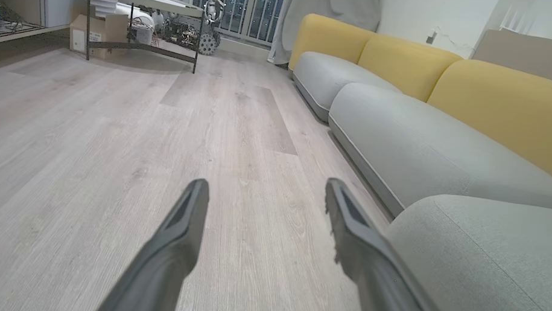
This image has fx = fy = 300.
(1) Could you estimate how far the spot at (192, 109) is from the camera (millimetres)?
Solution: 1602mm
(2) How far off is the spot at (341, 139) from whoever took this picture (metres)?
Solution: 1.636m
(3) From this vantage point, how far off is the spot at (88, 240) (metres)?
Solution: 0.701m
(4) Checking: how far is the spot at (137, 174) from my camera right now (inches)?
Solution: 38.3in
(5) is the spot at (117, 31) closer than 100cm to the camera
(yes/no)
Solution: no
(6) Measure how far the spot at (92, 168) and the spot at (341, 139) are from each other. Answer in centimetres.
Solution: 118.9cm
